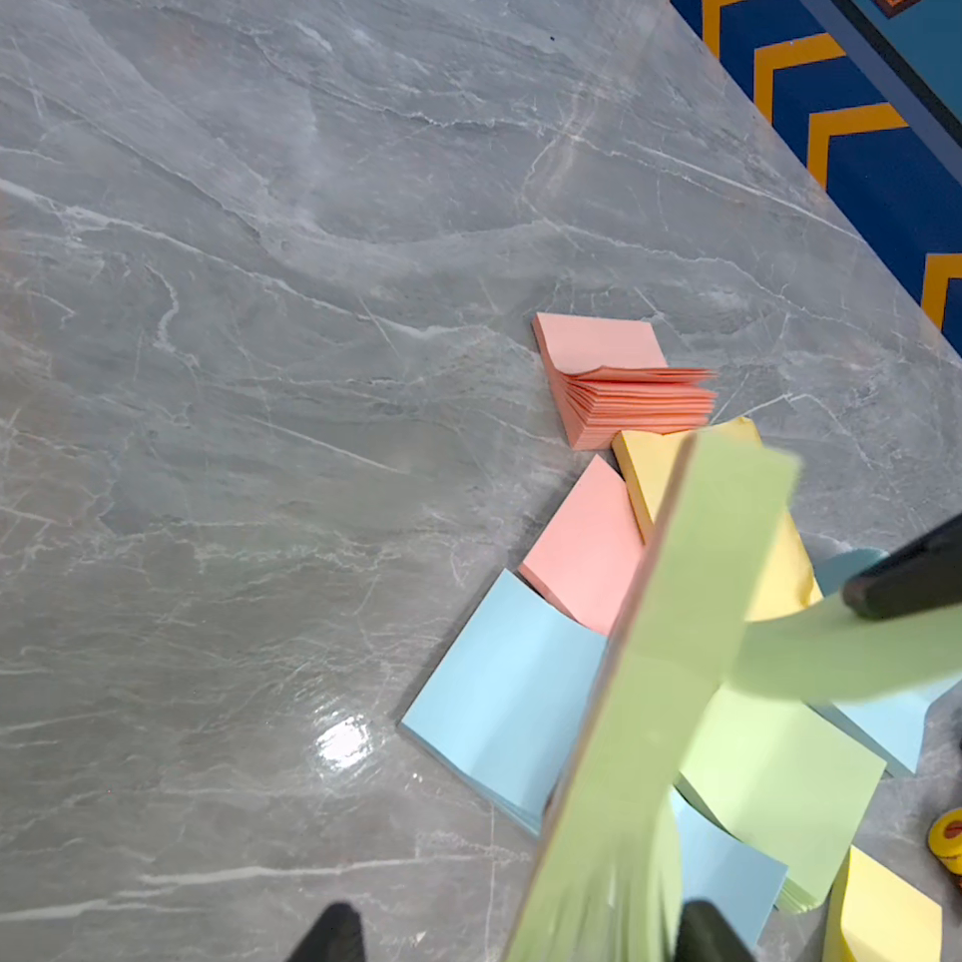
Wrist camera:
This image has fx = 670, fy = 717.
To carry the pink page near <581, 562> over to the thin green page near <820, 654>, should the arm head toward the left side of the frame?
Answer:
no
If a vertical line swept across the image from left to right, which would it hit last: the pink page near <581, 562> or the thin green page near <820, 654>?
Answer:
the thin green page
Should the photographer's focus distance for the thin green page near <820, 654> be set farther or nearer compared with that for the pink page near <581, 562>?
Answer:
nearer
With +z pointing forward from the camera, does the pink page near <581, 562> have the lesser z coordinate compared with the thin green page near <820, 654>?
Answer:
no
